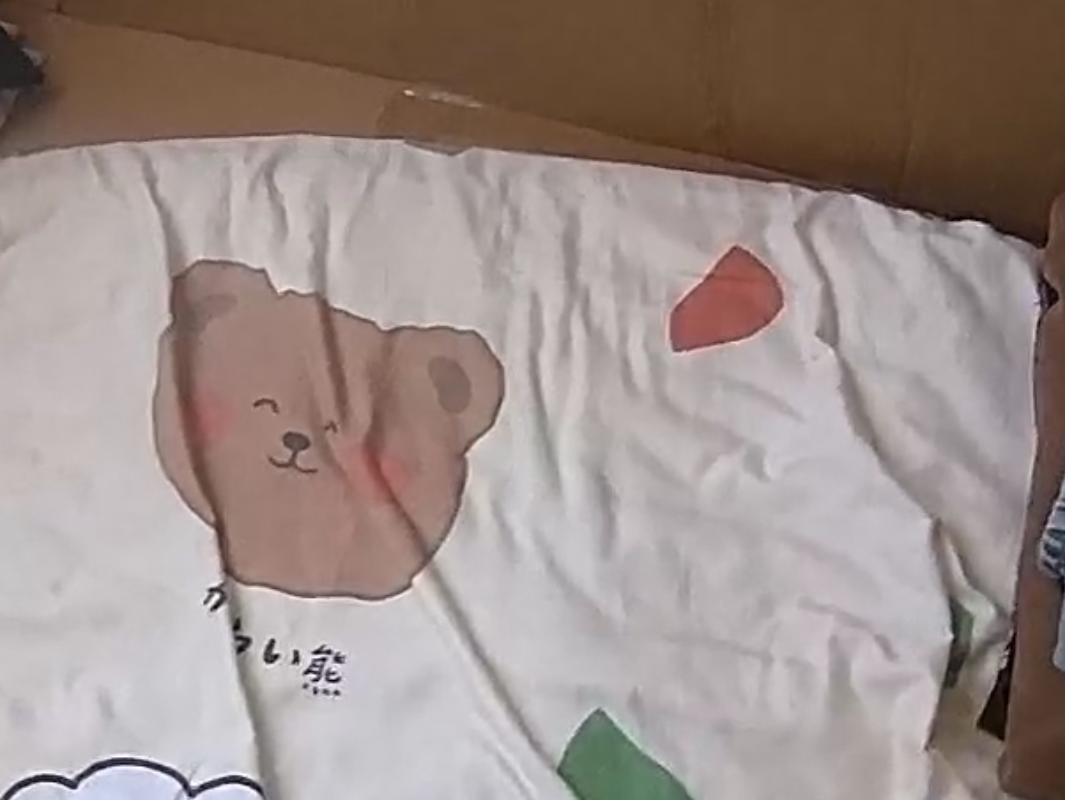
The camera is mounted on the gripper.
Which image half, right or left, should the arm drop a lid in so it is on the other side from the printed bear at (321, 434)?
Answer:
right
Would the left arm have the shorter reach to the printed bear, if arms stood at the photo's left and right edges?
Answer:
yes
